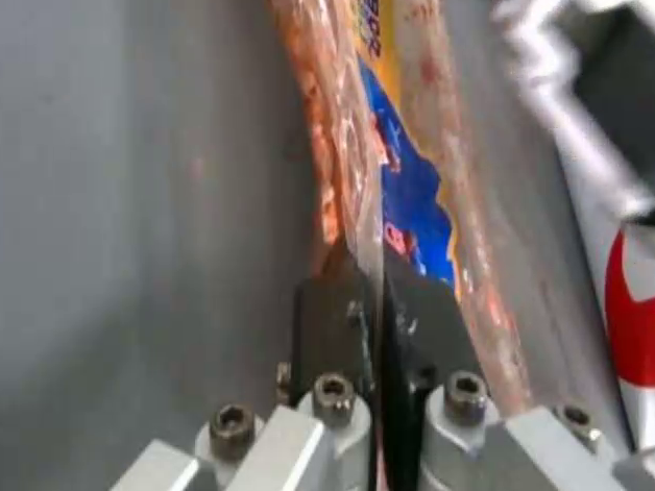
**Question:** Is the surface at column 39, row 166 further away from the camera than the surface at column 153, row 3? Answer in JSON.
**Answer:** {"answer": false}

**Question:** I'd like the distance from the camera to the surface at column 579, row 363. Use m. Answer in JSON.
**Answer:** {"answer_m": 0.307}

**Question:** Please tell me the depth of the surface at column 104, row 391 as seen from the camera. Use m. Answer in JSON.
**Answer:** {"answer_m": 0.099}

